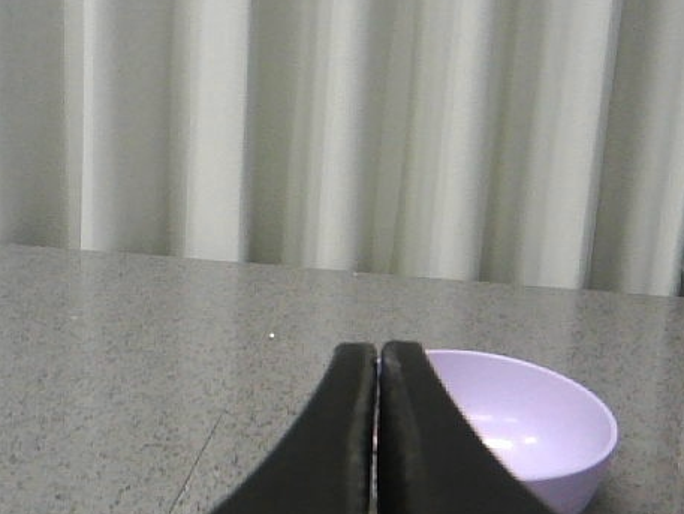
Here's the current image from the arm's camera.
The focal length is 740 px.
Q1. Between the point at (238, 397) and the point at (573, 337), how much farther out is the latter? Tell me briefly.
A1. Estimated 14.4 centimetres.

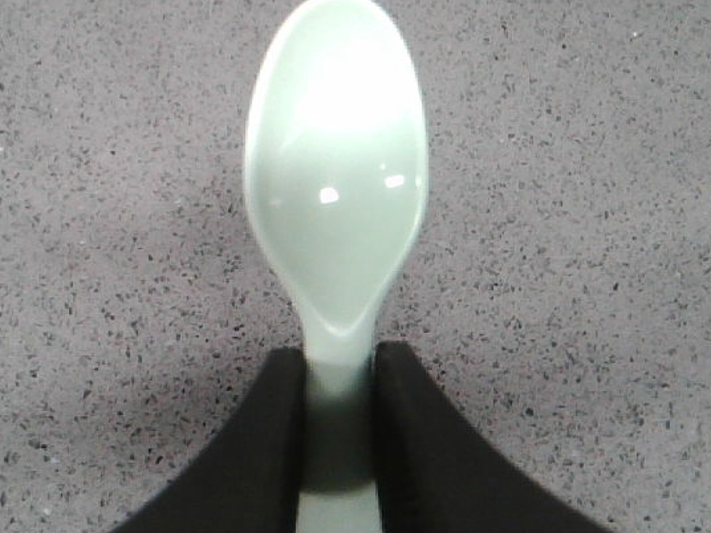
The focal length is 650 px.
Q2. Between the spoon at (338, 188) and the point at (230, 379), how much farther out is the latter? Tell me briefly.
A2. Estimated 12.5 centimetres.

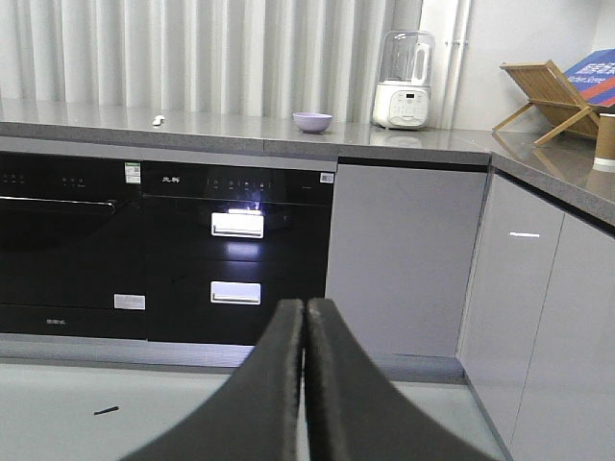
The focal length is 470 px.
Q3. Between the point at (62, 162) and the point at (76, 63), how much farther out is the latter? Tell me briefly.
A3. Estimated 54.8 centimetres.

